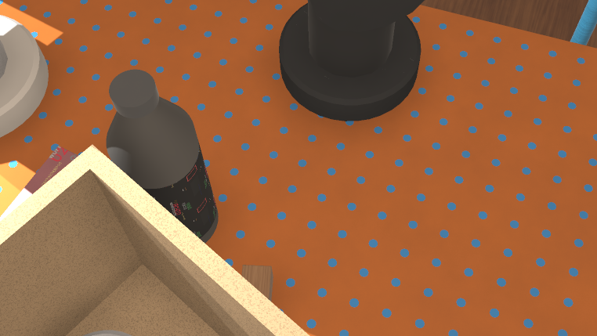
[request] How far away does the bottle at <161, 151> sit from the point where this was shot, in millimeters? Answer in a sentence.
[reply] I'd estimate 522 mm.
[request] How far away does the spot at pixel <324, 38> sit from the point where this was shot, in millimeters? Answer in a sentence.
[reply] I'd estimate 660 mm.
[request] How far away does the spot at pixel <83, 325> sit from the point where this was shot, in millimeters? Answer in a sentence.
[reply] I'd estimate 621 mm.
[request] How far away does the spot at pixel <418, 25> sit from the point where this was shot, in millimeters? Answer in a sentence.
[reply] I'd estimate 766 mm.
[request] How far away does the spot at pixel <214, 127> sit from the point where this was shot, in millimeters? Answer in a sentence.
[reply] I'd estimate 714 mm.
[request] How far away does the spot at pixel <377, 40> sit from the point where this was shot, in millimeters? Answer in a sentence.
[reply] I'd estimate 657 mm.
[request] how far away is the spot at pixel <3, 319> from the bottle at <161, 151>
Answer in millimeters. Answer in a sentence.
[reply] That's roughly 160 mm.
